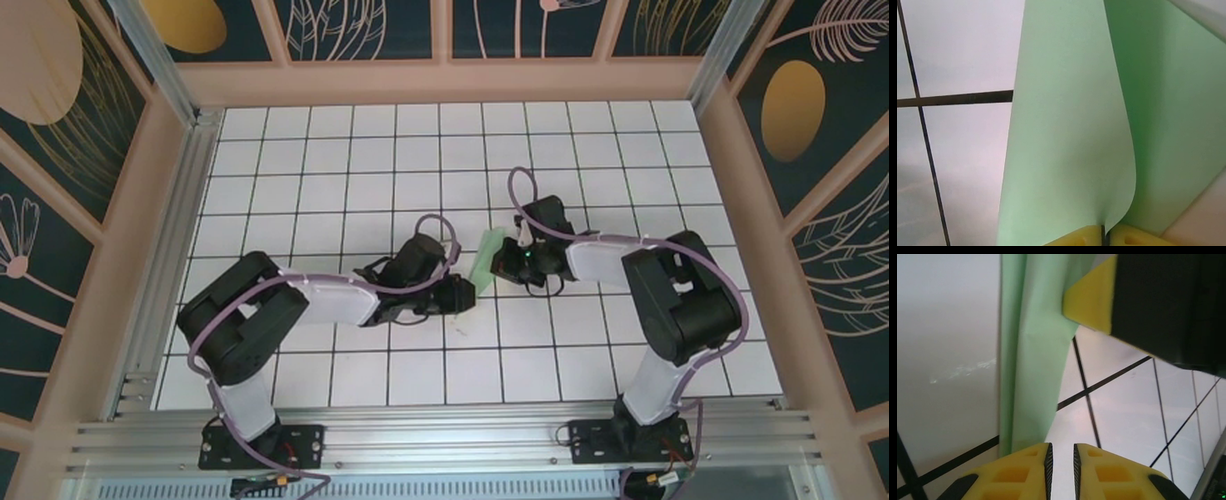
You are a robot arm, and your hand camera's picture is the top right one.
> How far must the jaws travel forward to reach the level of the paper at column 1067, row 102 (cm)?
1.1cm
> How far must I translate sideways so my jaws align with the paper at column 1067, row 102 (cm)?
1.0cm to the left
